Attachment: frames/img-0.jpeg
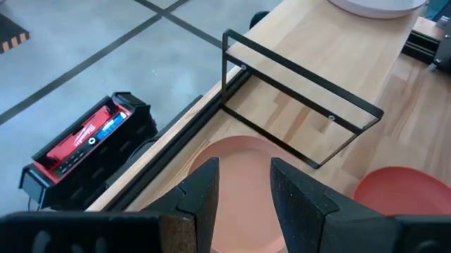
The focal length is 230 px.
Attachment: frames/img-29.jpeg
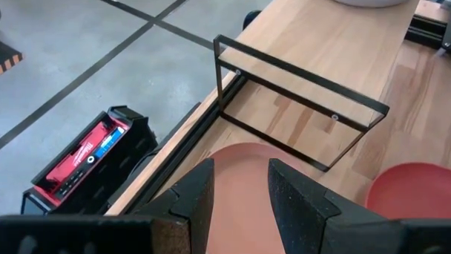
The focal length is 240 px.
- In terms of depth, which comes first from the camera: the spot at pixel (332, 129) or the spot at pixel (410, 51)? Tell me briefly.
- The spot at pixel (332, 129).
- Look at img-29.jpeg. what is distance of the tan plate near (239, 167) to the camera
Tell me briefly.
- 392 mm from the camera.
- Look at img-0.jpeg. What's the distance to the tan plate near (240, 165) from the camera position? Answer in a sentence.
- I'd say 386 mm.
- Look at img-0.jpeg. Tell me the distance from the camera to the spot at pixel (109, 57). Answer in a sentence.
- It's roughly 1730 mm from the lens.
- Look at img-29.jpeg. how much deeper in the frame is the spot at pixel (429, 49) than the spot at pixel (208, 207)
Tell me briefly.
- About 450 mm.
